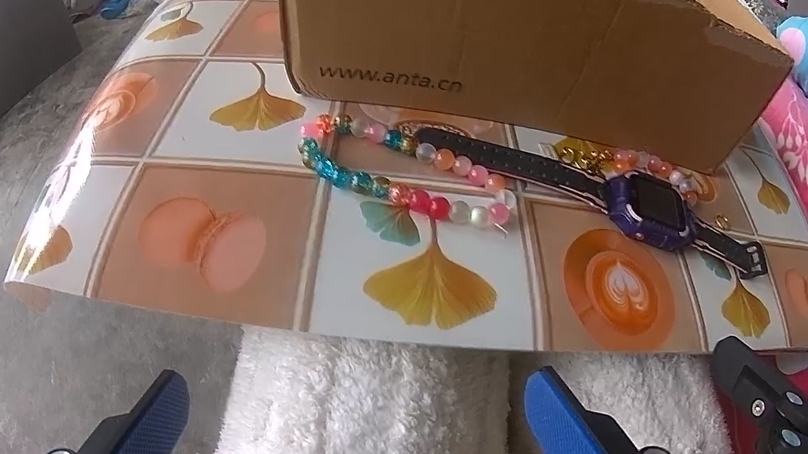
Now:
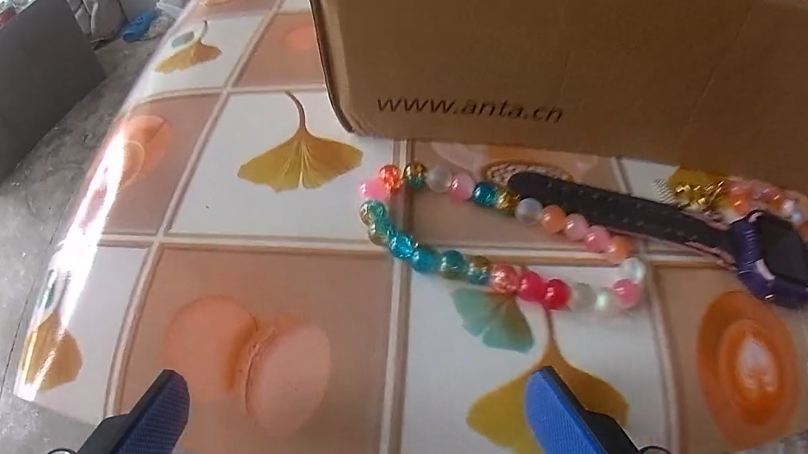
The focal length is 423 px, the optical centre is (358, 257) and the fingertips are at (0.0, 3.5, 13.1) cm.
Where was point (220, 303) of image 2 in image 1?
[187, 202]
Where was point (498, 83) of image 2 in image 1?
[410, 60]
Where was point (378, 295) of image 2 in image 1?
[306, 201]
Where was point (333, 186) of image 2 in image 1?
[280, 129]
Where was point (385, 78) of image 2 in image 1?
[327, 52]
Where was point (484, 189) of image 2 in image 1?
[393, 135]
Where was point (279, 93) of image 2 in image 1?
[246, 62]
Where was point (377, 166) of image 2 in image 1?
[315, 115]
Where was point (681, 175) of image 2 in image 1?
[568, 142]
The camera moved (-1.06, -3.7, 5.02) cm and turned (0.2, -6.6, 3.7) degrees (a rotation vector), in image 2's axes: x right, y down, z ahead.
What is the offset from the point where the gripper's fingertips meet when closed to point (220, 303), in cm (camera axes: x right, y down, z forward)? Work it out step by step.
Match in image 1: (187, 202)
Lens distortion: small
Without the rotation = (187, 202) rotated by (-0.2, 6.6, -3.7) degrees = (238, 215)
Disparity in y = 215 - 303 = -88 px
Pixels from centre = 215 - 257 = -42 px
Depth = (focal length × move down - pixels from centre × move ahead) / disparity = (423 × (-3.7) - (-42) × 5.02) / (-88) = (-1565.1 - (-210.84)) / (-88) = -1354.26 / (-88) = 15.4 cm
Right of the camera ≈ -5.3 cm
Down from the camera ≈ 1.8 cm
From the fingertips = (right, down, depth) - fingertips = (-5.3, 1.8, 15.4) - (0.0, 3.5, 13.1) = (-5.3, -1.7, 2.3) cm
If I closed now, would that point be between the fingertips? no
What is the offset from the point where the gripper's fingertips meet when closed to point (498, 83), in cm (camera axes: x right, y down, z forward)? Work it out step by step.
Match in image 1: (410, 60)
Lens distortion: too large to triangulate
Depth by eye ≈ 14.6 cm
Right of the camera ≈ 5.4 cm
Down from the camera ≈ -6.7 cm
From the fingertips = (right, down, depth) - fingertips = (5.4, -6.7, 14.6) - (0.0, 3.5, 13.1) = (5.4, -10.2, 1.5) cm
If I closed now, would that point be between the fingertips? no
